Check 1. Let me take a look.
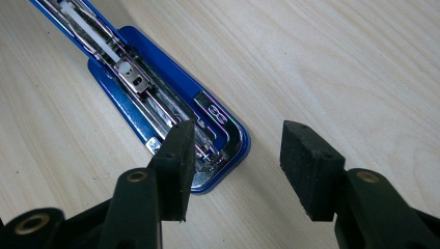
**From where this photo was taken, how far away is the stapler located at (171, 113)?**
14.4 centimeters.

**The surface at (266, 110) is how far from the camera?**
15.6 centimeters.

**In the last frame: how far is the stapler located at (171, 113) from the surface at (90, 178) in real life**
8.1 centimeters.

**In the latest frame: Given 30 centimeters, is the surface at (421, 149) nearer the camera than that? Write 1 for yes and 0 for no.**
1

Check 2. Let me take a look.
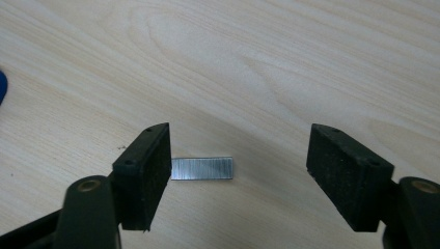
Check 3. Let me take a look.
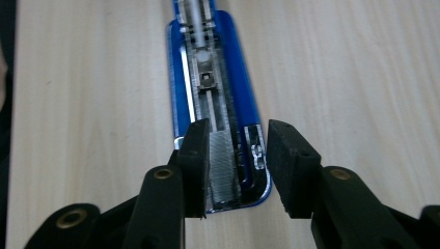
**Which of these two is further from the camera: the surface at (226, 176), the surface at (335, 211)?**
The surface at (226, 176).

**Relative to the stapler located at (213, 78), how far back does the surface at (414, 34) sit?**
2.6 centimeters.

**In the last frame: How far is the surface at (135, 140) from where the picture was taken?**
15.7 centimeters.

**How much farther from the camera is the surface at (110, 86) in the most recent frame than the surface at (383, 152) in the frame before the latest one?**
2.6 centimeters.

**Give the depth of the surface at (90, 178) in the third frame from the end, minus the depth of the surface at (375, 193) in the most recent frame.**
2.4 centimeters.

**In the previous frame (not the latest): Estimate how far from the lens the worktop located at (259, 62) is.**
14.6 centimeters.

